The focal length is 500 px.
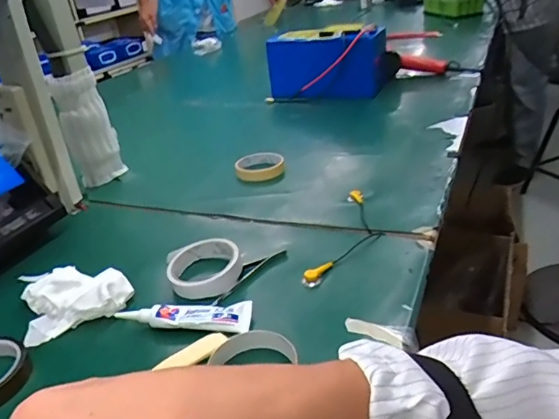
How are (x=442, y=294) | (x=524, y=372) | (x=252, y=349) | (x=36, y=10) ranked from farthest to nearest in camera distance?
(x=442, y=294) > (x=36, y=10) > (x=252, y=349) > (x=524, y=372)

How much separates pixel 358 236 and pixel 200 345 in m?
0.247

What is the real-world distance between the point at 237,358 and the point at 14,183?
0.342m

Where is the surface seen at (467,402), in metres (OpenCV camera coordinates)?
(0.085, 0.087, 0.224)

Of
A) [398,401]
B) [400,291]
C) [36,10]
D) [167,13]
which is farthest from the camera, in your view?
[167,13]

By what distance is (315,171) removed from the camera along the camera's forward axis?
0.908m

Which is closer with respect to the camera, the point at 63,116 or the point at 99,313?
the point at 99,313

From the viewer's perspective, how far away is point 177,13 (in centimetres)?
203.9

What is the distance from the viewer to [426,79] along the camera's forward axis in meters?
1.250

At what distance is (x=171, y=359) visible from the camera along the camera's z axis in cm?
49.9

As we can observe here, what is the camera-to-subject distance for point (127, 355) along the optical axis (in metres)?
0.518

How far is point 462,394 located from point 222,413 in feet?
0.384

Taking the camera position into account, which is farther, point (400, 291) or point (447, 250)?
point (447, 250)

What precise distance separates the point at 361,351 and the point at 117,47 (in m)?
2.299

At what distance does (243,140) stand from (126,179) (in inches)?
29.20

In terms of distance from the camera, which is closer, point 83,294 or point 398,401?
point 398,401

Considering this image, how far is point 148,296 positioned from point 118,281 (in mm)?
41

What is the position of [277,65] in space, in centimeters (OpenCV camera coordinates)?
(-0.4, -33.9, 117.3)

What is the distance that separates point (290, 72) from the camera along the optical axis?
1.162 meters

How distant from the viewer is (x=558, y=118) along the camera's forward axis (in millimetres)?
1789

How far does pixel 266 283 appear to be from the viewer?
59.2 cm

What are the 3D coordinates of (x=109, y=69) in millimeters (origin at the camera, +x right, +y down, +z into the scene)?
(-765, -629, 2231)

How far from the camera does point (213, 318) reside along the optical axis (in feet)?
1.717
